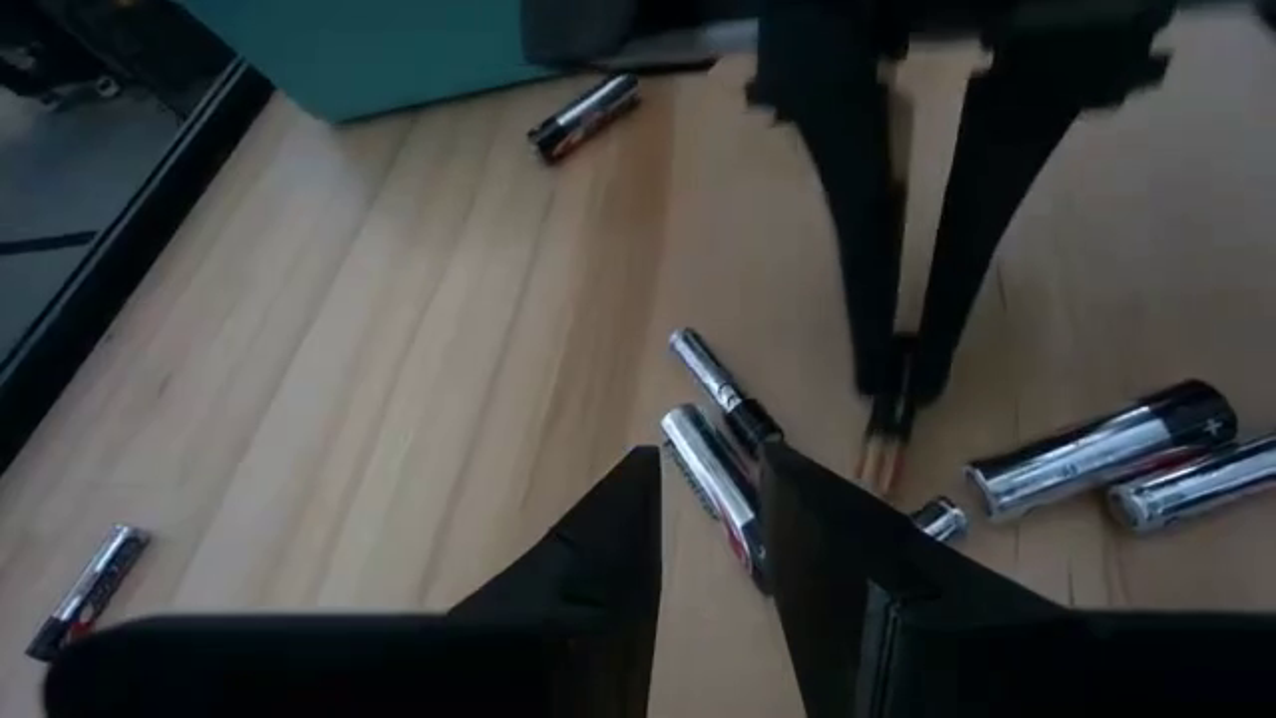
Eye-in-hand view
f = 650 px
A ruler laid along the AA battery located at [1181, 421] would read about 0.050 metres.
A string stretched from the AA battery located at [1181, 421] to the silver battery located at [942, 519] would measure 0.050 metres.
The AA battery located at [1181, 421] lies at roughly 0.127 metres from the camera.
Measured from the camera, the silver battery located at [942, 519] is 0.136 metres away.
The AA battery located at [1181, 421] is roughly 0.012 metres across.
